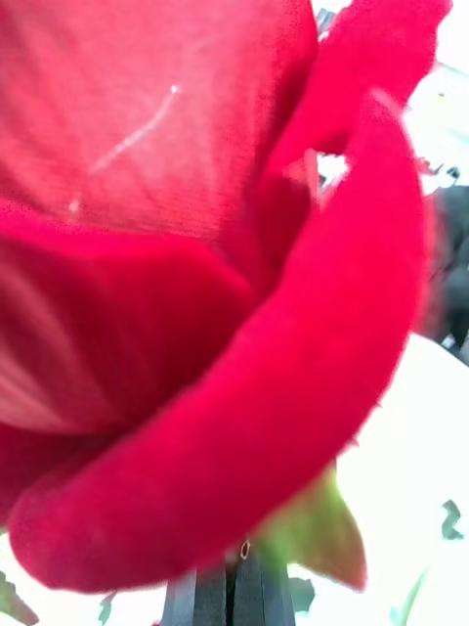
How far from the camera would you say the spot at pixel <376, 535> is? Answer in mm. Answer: Roughly 507mm.
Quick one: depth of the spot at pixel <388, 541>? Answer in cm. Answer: Roughly 50.7cm from the viewpoint.
